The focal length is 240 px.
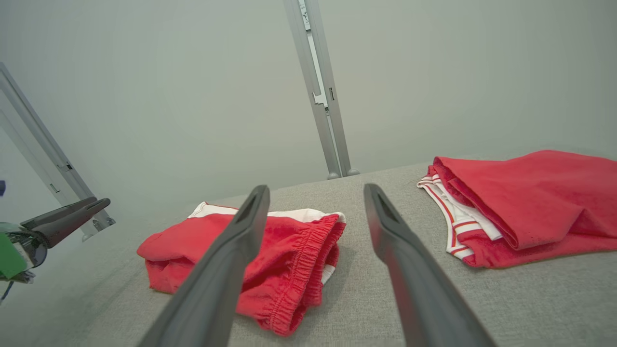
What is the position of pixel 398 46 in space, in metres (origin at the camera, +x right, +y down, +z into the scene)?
(0.230, -0.323, 0.604)

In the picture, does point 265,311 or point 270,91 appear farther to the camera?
point 270,91

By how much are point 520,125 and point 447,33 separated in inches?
13.19

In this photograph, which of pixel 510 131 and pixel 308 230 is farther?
pixel 510 131

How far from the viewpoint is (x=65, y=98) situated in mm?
772

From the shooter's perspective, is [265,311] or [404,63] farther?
[404,63]

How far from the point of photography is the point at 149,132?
2.621 feet

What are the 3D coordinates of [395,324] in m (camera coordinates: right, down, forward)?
(0.073, 0.128, 0.198)

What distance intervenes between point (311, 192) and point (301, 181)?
373 mm

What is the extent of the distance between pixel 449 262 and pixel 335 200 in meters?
0.188

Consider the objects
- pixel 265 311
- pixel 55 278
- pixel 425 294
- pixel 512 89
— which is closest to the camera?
pixel 425 294

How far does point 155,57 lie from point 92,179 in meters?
0.597

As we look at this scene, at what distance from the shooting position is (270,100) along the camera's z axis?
70.5cm

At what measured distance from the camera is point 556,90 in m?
0.597

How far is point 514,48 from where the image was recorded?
0.572 metres

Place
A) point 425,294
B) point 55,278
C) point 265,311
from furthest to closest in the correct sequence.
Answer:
point 55,278 > point 265,311 > point 425,294

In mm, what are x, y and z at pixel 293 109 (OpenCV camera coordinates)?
(-44, -189, 709)

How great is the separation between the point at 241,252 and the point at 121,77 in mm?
915

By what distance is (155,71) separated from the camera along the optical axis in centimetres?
70.4

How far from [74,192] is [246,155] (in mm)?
704

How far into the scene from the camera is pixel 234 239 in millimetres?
79

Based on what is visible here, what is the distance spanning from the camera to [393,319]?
20.2 cm

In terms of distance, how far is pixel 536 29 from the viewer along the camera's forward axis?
548 mm
